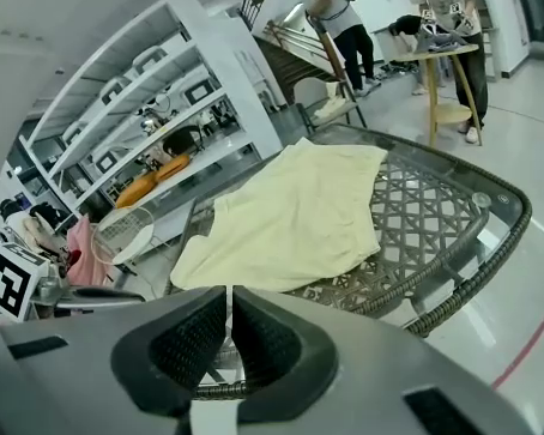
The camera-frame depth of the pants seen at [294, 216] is 34 cm.
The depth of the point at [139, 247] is 106 cm.
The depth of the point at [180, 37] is 113 cm.
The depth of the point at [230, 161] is 213 cm.
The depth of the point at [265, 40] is 384 cm.
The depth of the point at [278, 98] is 340 cm.
